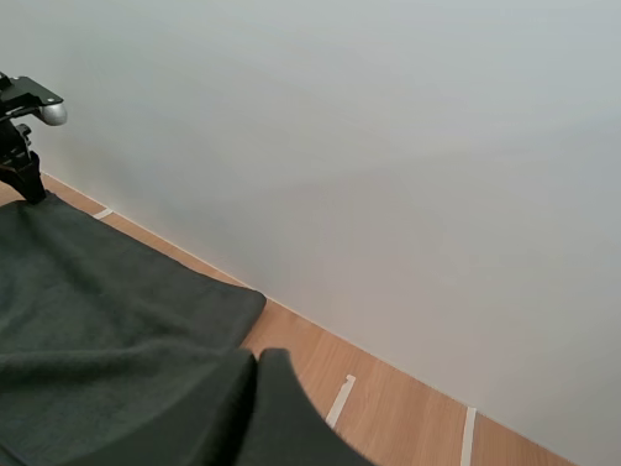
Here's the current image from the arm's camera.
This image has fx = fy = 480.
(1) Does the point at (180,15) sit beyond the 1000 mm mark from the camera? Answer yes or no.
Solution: no
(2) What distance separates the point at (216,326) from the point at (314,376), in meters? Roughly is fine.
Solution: Around 0.14 m, point to point.
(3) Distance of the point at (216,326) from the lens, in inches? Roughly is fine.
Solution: Estimated at 24 in.
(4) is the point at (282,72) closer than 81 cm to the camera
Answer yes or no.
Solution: yes
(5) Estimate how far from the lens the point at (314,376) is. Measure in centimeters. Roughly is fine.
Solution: Approximately 60 cm.
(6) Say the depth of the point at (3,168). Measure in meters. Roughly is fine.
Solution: I'd estimate 0.60 m.
